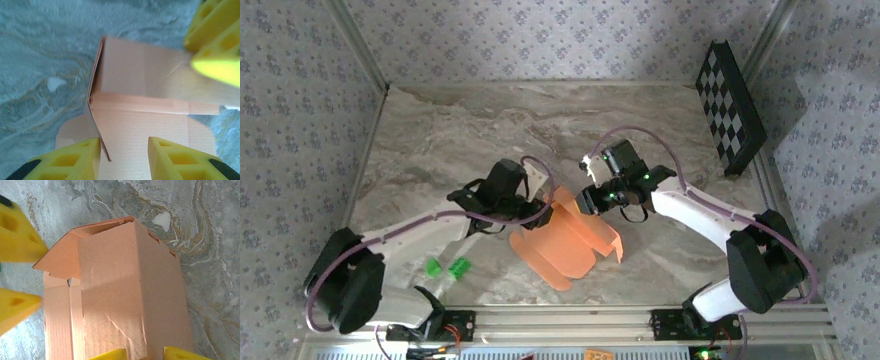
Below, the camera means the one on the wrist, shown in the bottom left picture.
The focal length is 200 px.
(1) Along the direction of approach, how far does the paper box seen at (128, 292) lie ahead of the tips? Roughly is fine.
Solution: Around 0.02 m to go.
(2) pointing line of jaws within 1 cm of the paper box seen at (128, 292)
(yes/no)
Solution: no
